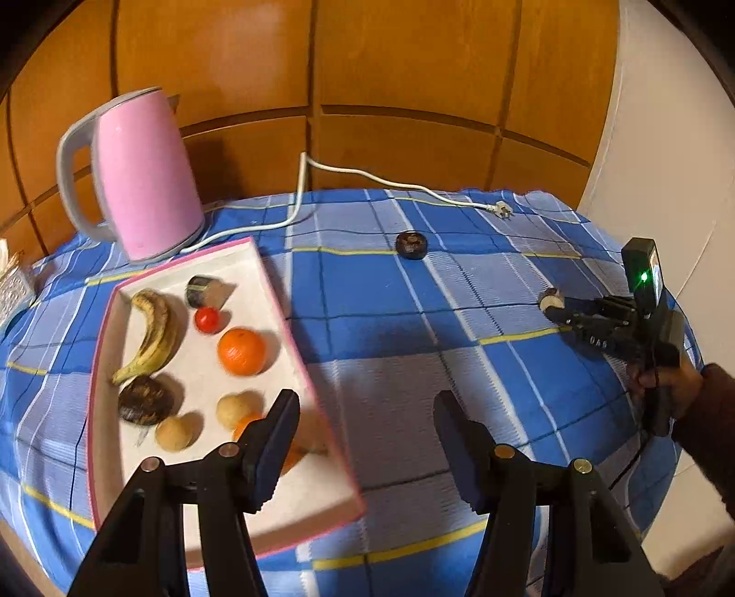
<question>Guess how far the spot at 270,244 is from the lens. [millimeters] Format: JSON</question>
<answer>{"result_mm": 333}</answer>
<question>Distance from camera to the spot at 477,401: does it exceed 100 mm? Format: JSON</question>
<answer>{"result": true}</answer>
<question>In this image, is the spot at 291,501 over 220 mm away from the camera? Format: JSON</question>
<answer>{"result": false}</answer>
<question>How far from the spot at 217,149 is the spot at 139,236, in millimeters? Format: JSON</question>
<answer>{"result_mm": 228}</answer>
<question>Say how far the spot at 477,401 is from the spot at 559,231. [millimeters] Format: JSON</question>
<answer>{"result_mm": 493}</answer>
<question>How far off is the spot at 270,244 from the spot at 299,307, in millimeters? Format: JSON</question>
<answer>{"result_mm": 120}</answer>
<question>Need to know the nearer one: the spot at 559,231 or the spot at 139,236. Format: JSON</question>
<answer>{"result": "spot at 139,236"}</answer>
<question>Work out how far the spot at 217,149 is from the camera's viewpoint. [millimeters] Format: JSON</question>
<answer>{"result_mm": 386}</answer>
